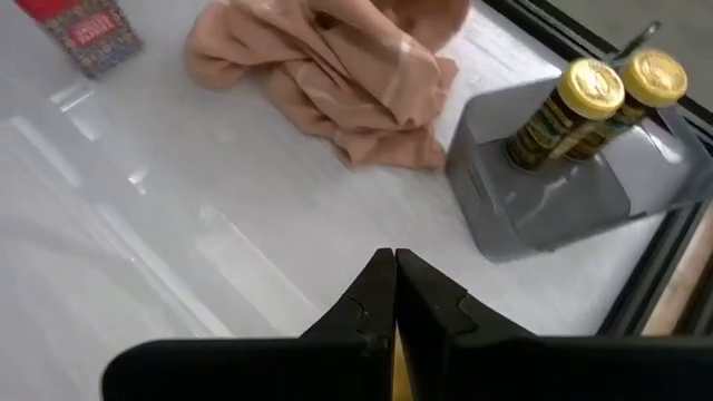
The spot at x=472, y=77 is how far from the camera? [centimeters] Use a full sentence.

The estimated depth of the spot at x=472, y=77 from the camera is 41.2 cm.

For the spot at x=81, y=350 and the grey tray seen at x=558, y=195, whose distance to the camera is larger? Use a full sentence.

Of the spot at x=81, y=350 and the grey tray seen at x=558, y=195, the one farther from the camera is the grey tray seen at x=558, y=195.

Estimate the distance between the camera and the spot at x=149, y=85. [centimeters] Use a full sentence.

The distance from the camera to the spot at x=149, y=85 is 36.6 cm.

Let me know the depth of the spot at x=519, y=218. [centimeters] Use a full sentence.

The spot at x=519, y=218 appears at a camera distance of 35.4 cm.

